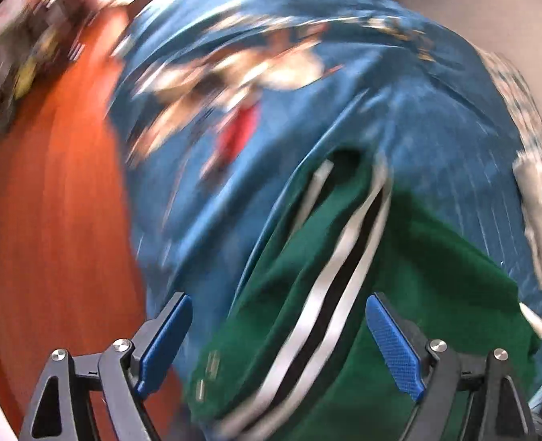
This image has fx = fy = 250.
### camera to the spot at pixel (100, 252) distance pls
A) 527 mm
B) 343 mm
A

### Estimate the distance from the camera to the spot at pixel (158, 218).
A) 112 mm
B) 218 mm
B

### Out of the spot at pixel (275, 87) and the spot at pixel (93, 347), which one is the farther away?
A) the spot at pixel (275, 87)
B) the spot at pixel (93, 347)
B

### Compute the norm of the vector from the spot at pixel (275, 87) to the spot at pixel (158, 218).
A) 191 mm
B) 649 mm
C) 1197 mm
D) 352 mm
A

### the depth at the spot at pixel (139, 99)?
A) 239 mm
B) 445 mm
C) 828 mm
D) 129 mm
A

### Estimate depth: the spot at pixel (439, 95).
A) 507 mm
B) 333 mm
B

